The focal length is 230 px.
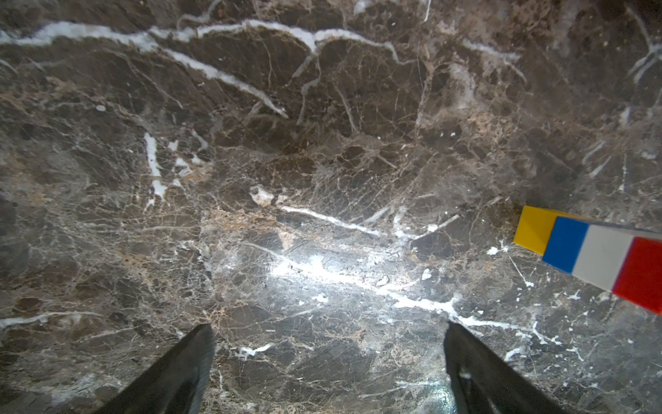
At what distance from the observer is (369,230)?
0.186 m

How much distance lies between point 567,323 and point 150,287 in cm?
38.7

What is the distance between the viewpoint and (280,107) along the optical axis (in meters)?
0.157

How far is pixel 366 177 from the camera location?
17.6 cm

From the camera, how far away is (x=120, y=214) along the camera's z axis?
0.159m

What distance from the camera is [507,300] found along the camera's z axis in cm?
22.0

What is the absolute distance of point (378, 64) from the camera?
0.160m

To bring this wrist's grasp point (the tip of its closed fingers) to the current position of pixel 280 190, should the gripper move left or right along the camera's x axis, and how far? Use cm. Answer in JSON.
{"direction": "left", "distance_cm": 3.5}

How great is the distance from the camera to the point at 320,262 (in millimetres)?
186

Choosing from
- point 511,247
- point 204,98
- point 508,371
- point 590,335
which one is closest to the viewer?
point 508,371

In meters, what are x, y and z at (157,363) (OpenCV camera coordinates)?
(-0.053, 0.045, 0.072)

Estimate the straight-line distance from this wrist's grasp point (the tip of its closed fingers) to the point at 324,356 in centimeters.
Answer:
13.3

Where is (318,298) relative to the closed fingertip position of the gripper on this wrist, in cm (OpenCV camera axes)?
(-0.8, 1.9, 9.8)

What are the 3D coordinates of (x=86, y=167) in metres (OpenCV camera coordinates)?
(-0.156, -0.025, 0.150)

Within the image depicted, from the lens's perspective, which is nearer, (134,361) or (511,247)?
(134,361)

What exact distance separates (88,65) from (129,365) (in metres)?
0.203

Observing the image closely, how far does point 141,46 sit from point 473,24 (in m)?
0.217

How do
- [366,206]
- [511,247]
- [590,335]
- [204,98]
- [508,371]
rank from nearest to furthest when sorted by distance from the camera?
1. [508,371]
2. [204,98]
3. [366,206]
4. [511,247]
5. [590,335]

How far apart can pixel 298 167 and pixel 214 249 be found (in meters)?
0.084

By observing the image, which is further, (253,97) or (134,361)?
(134,361)

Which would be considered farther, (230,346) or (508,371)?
(230,346)

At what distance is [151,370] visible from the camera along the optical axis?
2.72 inches

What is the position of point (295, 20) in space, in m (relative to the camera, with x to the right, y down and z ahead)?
(-0.021, -0.112, 0.147)

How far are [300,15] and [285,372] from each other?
0.846 ft

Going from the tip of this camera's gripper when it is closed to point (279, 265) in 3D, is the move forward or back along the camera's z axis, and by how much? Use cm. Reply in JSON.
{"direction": "forward", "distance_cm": 8.7}

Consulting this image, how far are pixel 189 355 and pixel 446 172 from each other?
190 millimetres

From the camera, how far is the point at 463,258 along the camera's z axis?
0.203 m
